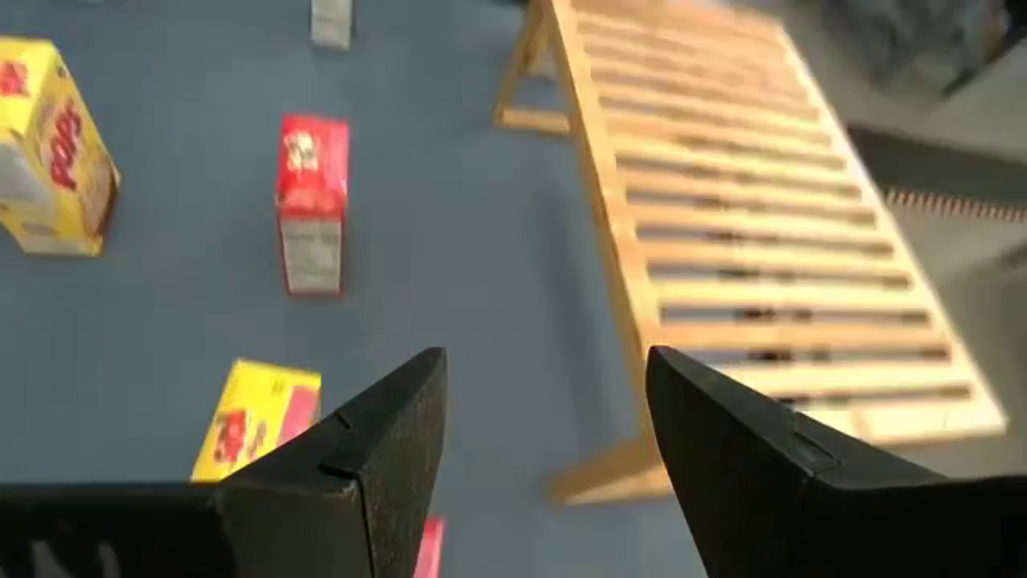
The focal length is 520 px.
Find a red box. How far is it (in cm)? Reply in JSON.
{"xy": [315, 137], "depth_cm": 32.2}
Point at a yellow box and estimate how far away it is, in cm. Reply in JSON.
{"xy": [265, 415], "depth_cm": 23.5}
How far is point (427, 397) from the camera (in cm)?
8.8
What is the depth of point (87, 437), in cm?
31.1
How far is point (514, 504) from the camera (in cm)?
37.0
